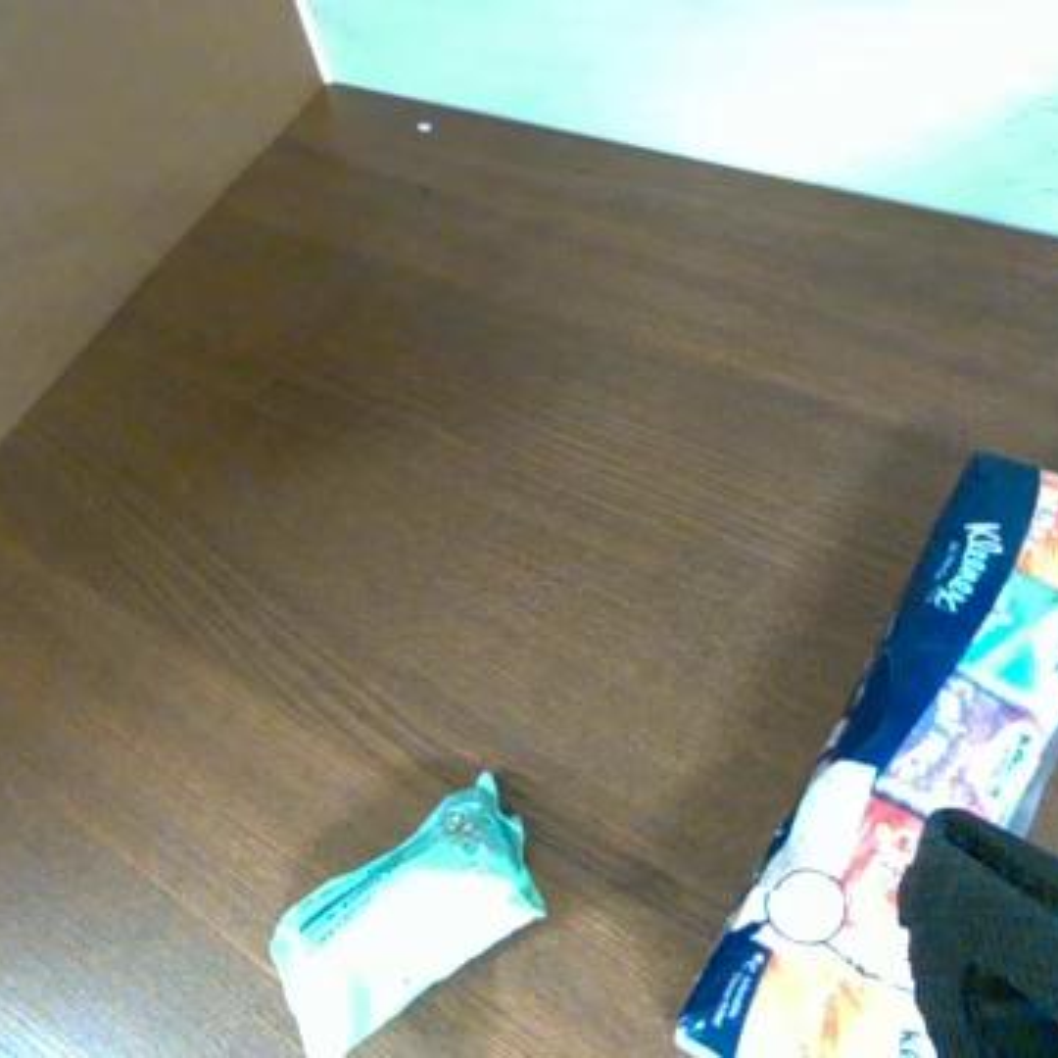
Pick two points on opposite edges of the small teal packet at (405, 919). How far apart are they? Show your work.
Physical size ≈ 11.4 cm
Edge pixels: (286, 1002), (525, 836)
Apparent size = √((525 - 286)² + (1002 - 836)²) = 291 px
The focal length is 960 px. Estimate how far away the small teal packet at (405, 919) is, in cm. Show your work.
Depth = focal length × physical size / apparent size = 960 × 11.4 / 291 = 37.6 cm
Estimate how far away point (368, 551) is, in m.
0.511
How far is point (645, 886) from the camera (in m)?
0.395
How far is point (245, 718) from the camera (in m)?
0.478
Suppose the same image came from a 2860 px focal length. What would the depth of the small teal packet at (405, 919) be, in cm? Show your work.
Depth = focal length × physical size / apparent size = 2860 × 11.4 / 291 = 112.0 cm
